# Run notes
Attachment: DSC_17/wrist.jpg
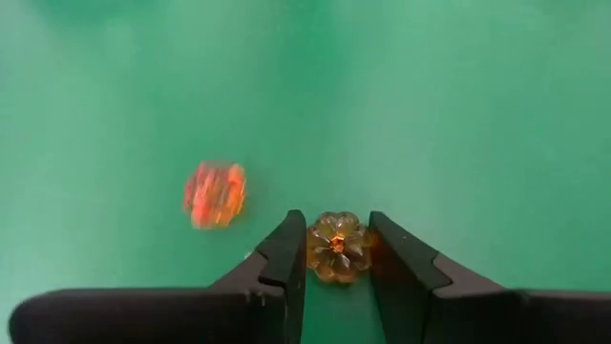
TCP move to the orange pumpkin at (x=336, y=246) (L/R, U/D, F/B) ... 0.1 cm to the left; 0.6 cm down; 0.3 cm back.
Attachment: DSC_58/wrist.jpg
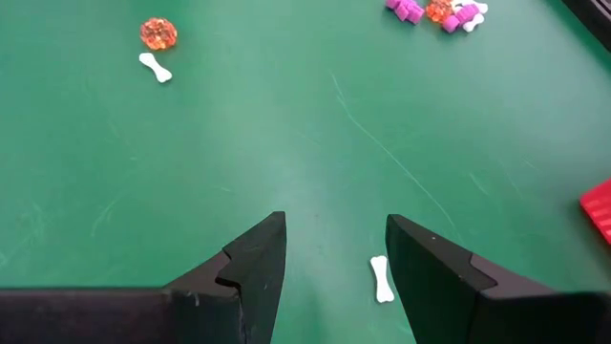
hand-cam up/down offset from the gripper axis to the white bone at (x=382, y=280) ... 6.3 cm down.
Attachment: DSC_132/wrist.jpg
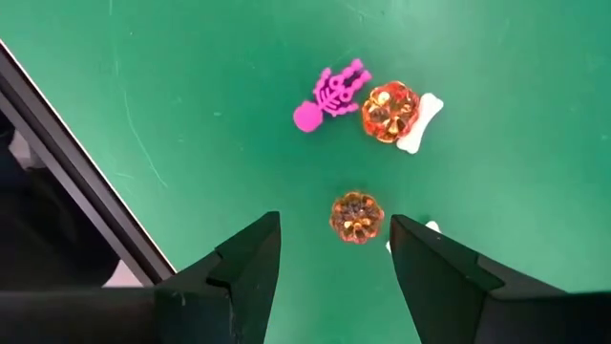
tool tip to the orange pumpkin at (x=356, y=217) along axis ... 1.1 cm.
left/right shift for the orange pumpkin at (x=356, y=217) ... 0.8 cm to the right.
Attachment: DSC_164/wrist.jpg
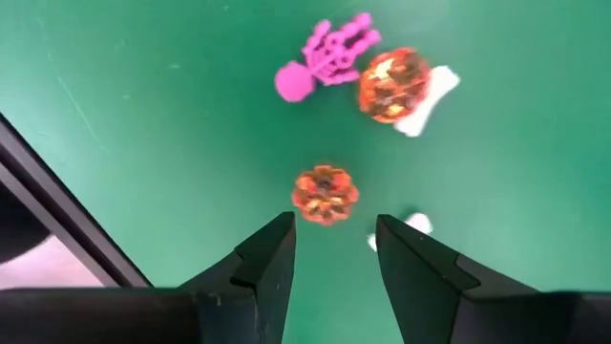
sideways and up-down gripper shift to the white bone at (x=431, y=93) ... 2.7 cm to the right; 4.5 cm up.
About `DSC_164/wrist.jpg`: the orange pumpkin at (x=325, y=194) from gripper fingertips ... 1.3 cm.
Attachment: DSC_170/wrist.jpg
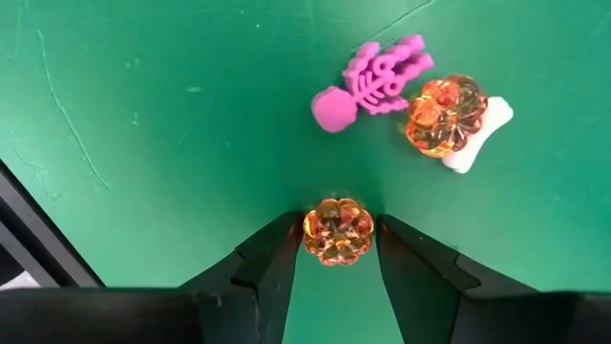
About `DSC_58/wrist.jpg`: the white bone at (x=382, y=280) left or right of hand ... Right.
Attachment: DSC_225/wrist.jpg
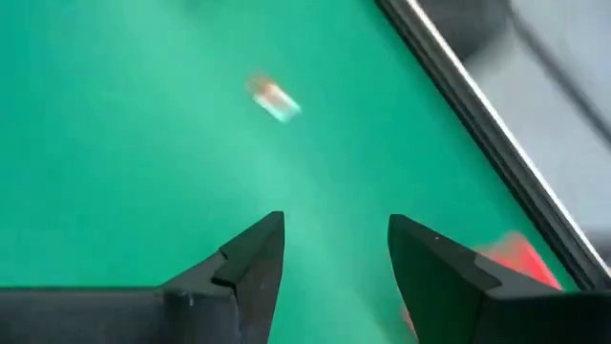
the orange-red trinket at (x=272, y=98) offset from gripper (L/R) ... 4.4 cm to the left.
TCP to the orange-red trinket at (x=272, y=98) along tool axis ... 18.9 cm.
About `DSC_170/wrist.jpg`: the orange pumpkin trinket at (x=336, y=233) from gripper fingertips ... 1.7 cm.
